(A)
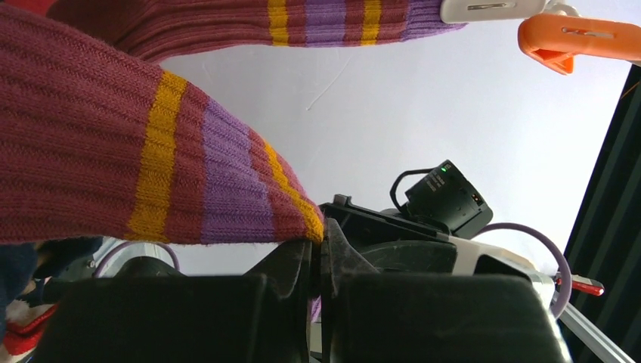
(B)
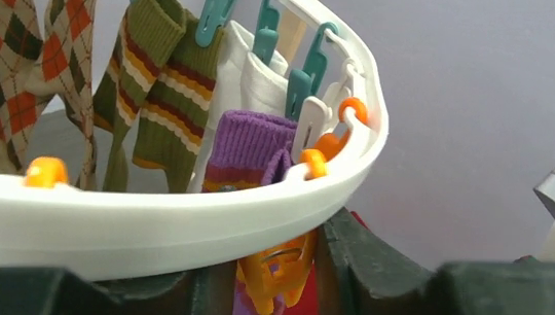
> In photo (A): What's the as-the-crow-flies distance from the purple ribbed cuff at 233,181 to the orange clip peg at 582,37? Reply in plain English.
That's roughly 15.8 cm.
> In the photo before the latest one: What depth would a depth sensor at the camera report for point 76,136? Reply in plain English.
Somewhere near 11.3 cm.
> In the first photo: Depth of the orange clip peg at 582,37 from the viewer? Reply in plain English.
That's 13.7 cm.
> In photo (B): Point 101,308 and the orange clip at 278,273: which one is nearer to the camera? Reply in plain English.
Point 101,308, I think.
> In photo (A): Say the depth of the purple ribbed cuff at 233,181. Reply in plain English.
Maybe 12.4 cm.
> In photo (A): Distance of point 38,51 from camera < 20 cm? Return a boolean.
True
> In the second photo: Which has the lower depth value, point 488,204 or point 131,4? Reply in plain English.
Point 131,4 is the nearer one.
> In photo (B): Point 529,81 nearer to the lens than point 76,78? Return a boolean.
False
